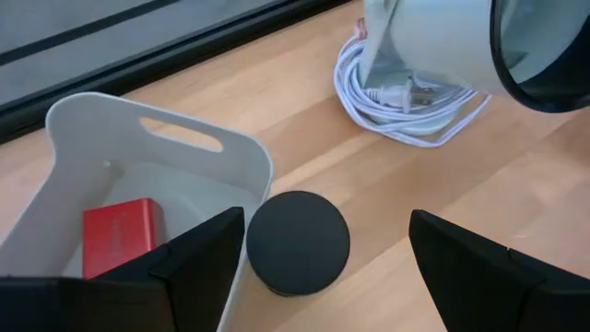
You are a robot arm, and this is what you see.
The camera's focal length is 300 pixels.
Looking at the red block at (x=123, y=234) and the dark round cap at (x=299, y=242), the one closer to the robot's fingers is the dark round cap.
The side of the gripper that the pale bin at (x=166, y=175) is on is the left.
From where the picture was taken, the pale bin at (x=166, y=175) is about 24.1cm away.
